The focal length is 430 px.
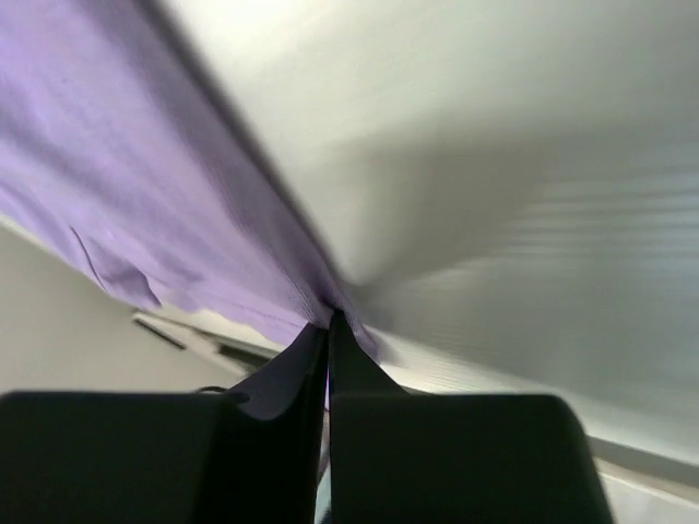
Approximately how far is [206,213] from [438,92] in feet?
0.302

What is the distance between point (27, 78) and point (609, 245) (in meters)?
0.148

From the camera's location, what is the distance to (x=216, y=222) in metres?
0.134

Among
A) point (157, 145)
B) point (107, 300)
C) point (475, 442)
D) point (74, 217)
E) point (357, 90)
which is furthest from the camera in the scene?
point (107, 300)

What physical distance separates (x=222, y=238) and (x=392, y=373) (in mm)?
100

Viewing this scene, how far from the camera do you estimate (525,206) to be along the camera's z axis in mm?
71

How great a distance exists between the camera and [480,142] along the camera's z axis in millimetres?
65

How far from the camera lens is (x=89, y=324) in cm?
58.2

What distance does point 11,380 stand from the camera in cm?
52.1

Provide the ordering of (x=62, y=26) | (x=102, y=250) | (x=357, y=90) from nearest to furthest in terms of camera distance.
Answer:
(x=357, y=90) < (x=62, y=26) < (x=102, y=250)

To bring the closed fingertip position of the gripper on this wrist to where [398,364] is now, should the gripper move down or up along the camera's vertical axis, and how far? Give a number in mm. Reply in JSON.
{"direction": "down", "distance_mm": 23}

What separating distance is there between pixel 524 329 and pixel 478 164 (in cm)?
5.2

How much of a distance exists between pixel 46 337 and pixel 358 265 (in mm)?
589

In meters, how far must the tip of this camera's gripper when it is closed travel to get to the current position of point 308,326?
0.027

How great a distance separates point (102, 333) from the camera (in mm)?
594

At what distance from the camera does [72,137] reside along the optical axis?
0.447ft

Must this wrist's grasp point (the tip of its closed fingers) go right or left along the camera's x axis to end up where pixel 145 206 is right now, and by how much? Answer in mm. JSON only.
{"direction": "left", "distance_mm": 68}

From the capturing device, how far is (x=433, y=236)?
90 millimetres

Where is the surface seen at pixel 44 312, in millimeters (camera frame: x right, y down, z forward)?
(-395, 57, 546)

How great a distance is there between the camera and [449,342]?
134 millimetres

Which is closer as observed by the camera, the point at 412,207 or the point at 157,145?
the point at 412,207

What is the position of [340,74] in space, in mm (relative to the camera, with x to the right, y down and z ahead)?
(-2, -30, 67)

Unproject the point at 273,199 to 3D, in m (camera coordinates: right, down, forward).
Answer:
(-0.020, -0.018, 0.111)

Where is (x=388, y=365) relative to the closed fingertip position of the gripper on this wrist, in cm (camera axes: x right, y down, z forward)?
(2.3, 2.5, 3.7)

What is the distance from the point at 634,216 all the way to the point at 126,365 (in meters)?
0.680

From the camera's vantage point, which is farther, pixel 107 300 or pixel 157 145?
pixel 107 300

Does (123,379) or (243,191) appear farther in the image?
(123,379)
